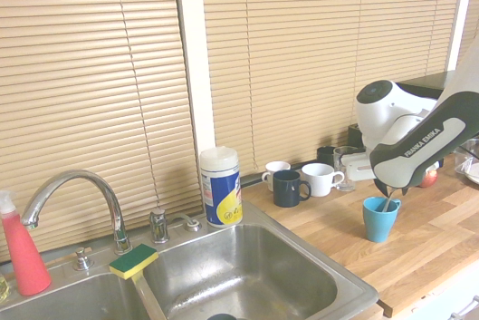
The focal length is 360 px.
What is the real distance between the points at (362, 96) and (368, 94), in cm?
1.0
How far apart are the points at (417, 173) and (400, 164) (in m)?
0.031
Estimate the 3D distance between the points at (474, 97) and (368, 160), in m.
0.355
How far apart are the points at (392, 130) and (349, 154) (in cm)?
17.5
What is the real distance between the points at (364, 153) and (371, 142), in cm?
7.4
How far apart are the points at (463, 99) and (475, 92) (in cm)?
1.6
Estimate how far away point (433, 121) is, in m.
0.520
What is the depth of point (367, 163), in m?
0.824
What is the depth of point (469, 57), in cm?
47.7
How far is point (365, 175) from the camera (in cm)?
85.6
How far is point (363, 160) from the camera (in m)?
0.820
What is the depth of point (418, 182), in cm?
62.5
